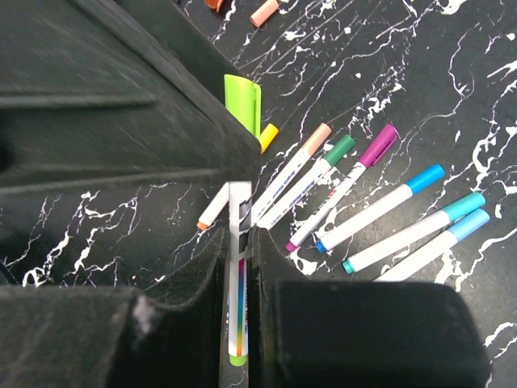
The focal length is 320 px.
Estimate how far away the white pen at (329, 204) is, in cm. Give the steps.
Real size ~ 14.0 cm
Opposite edges: (290, 251), (394, 128)
Apparent size = sqrt((394 - 290)**2 + (251 - 128)**2) = 161 px
Depth = focal length * real size / apparent size = 320 * 14.0 / 161 = 27.8 cm
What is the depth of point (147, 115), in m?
0.086
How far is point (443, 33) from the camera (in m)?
0.281
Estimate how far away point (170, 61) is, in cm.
8.1
